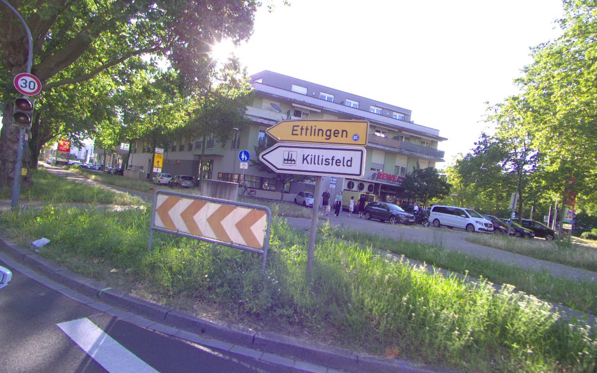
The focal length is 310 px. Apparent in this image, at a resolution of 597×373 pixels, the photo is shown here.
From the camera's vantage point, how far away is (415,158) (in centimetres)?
4213

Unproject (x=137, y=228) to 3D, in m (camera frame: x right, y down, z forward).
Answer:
(-3.26, 0.66, 6.17)

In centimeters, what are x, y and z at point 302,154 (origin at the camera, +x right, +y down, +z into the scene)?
(3, -54, 423)

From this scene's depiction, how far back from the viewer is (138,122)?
3818 cm

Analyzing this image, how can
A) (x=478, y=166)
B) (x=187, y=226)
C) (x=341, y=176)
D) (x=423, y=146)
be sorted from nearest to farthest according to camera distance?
(x=341, y=176), (x=187, y=226), (x=478, y=166), (x=423, y=146)

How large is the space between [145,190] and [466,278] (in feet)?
66.3

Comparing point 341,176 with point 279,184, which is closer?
point 341,176

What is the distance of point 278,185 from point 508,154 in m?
22.4

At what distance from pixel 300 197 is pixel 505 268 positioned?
25.0 metres

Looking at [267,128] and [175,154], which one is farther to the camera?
[175,154]

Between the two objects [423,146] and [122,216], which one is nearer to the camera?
[122,216]

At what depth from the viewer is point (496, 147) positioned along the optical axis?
1058 inches

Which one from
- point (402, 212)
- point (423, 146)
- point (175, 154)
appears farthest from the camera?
point (175, 154)

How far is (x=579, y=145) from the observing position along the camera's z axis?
61.2ft

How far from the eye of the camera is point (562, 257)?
1221 centimetres

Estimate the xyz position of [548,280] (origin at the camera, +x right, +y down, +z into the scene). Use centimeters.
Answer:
(540, 179, 666)

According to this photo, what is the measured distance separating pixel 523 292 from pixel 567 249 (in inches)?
415

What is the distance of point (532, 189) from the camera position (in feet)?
83.3

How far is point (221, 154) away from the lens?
3794 cm

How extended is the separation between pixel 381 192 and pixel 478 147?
30985mm

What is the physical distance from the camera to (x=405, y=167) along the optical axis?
42.2m

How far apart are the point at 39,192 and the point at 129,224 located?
8.74 metres

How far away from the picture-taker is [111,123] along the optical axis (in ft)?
152
